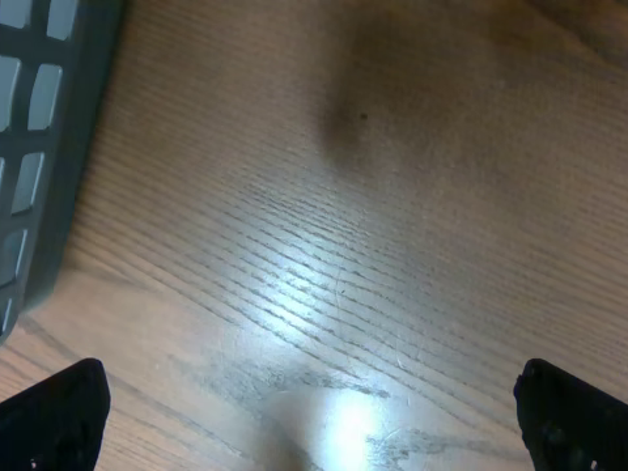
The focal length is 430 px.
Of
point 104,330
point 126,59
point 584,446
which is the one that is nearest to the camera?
point 584,446

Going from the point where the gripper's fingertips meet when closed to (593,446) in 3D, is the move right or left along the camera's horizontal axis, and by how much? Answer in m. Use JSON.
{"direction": "right", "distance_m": 0.047}

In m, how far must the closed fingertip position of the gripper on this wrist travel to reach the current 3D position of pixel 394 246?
0.122

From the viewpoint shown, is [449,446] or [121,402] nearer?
[449,446]

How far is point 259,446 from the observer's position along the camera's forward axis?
9.68 inches

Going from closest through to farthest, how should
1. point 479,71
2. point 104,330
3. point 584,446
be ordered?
point 584,446
point 479,71
point 104,330

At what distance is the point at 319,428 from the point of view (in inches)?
9.30

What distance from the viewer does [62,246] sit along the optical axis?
23.3cm

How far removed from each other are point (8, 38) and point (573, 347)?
0.261m

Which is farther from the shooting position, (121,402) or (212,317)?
(121,402)

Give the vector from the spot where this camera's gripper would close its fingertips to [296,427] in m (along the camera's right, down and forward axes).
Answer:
(-0.008, 0.074, 0.143)

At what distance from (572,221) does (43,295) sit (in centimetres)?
27.4

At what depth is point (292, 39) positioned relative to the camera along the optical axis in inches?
7.60

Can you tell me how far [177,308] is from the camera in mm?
234

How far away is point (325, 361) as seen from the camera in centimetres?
22.6

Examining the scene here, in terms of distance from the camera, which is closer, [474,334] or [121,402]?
[474,334]

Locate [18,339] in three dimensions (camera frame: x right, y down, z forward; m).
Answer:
(-0.182, 0.064, 0.257)

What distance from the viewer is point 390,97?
192 mm

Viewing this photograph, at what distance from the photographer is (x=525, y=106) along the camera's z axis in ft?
0.603

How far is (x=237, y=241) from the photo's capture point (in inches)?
8.62

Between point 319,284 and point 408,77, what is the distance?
107 mm

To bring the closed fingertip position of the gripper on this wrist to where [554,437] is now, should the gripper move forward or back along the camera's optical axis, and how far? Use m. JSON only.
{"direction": "back", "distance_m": 0.017}

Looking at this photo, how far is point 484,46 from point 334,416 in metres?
0.198

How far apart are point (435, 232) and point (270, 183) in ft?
0.271

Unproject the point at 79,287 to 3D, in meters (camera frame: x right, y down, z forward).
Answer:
(-0.135, 0.030, 0.241)

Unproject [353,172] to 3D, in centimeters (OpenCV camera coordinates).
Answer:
(1.9, -3.0, 20.2)
